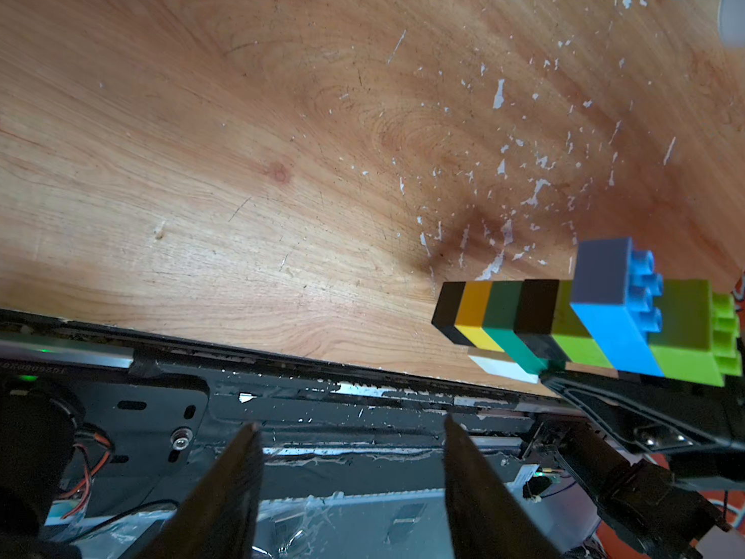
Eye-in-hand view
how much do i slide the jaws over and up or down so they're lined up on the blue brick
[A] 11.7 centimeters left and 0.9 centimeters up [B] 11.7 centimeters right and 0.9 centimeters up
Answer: [B]
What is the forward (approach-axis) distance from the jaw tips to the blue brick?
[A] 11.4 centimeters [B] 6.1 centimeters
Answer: [B]
